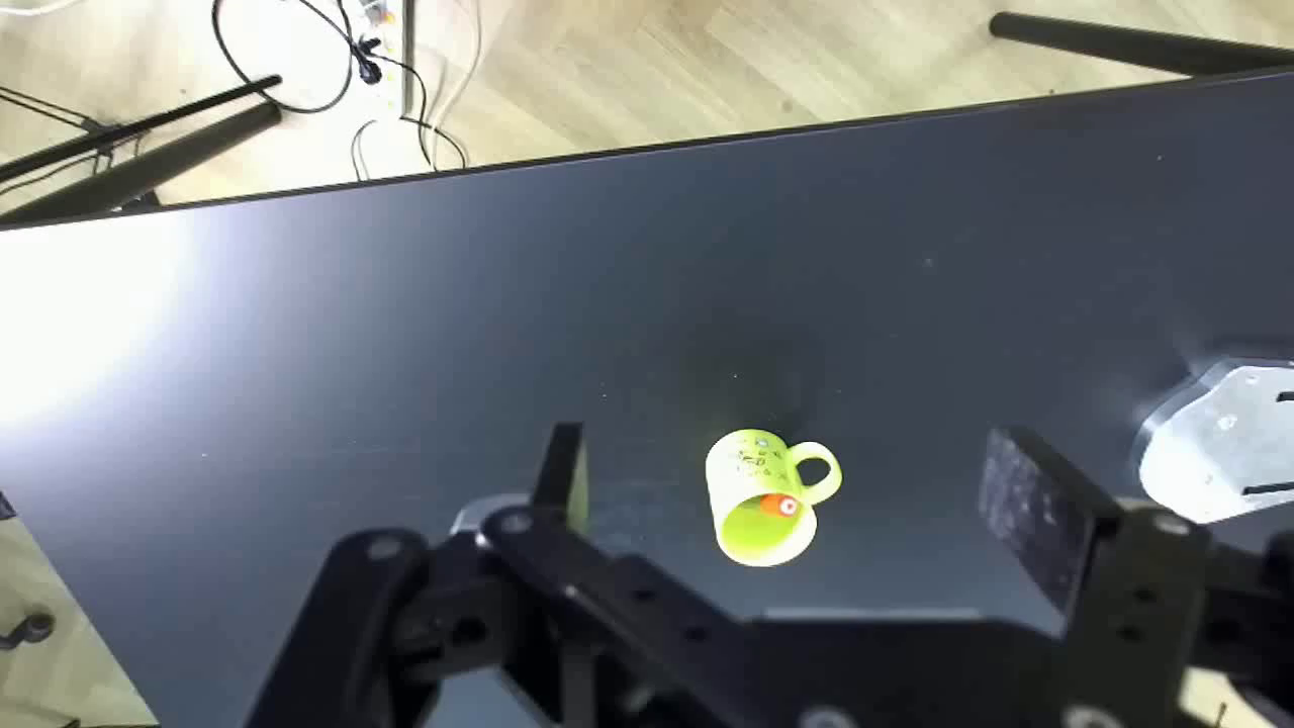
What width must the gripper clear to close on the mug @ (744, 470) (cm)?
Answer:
Approx. 10.1 centimetres
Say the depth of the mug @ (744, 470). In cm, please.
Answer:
Approx. 65.4 centimetres
